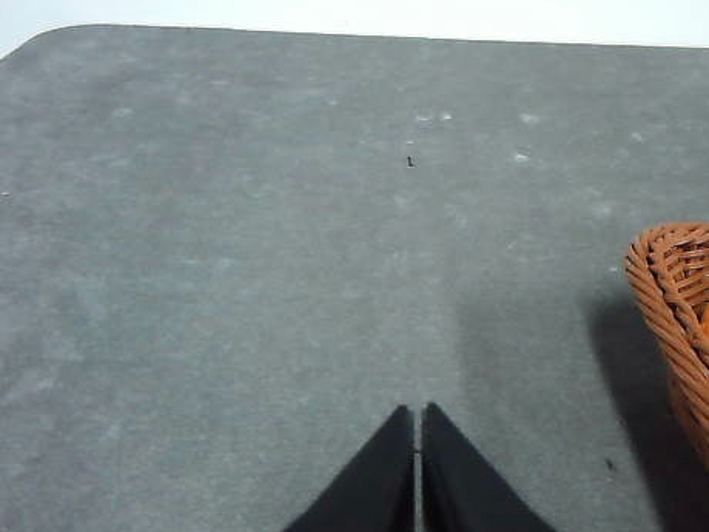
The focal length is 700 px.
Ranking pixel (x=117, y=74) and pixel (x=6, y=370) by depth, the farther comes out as pixel (x=117, y=74).
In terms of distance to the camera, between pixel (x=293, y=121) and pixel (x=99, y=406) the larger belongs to pixel (x=293, y=121).
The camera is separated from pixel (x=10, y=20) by 73.0 cm.
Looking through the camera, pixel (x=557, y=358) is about 31.2 cm away.
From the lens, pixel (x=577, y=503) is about 24.8 cm away.
